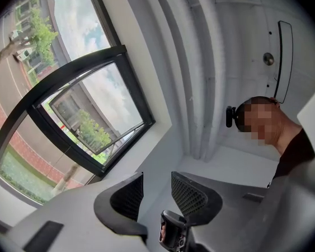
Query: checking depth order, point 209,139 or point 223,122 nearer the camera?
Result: Point 209,139.
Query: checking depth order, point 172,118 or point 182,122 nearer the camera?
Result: Point 172,118.
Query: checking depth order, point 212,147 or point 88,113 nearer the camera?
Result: Point 88,113.
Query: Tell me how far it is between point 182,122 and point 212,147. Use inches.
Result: Approx. 23.0 inches.
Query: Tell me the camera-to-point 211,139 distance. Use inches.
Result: Approx. 39.1 inches.
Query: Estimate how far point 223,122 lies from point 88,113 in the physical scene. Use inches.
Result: Approx. 109.8 inches.
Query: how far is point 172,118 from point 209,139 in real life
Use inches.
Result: Approx. 23.7 inches.
